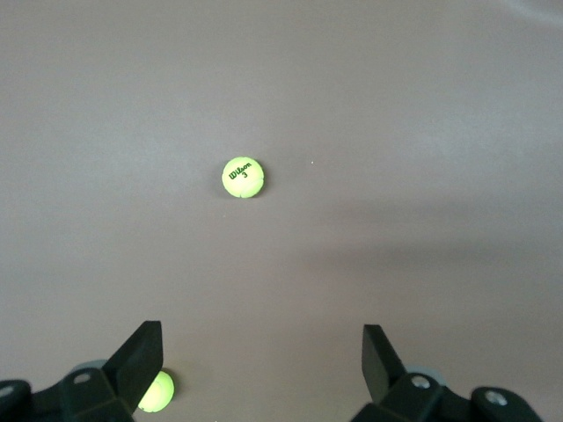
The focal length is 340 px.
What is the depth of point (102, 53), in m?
0.581
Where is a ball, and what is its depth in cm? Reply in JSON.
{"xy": [243, 173], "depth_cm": 54.7}
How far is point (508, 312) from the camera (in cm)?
64.1
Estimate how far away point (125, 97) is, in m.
0.590
